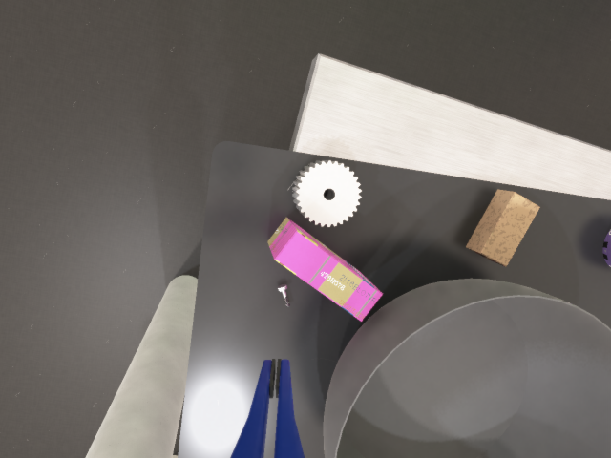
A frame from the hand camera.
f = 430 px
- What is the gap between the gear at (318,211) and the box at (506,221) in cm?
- 10.5 cm
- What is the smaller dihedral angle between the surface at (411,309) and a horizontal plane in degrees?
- 86 deg
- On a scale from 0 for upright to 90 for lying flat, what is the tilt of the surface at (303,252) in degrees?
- 90 deg
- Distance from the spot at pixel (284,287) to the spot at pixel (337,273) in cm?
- 6.2 cm
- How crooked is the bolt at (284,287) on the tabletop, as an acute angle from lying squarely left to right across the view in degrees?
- 74 deg
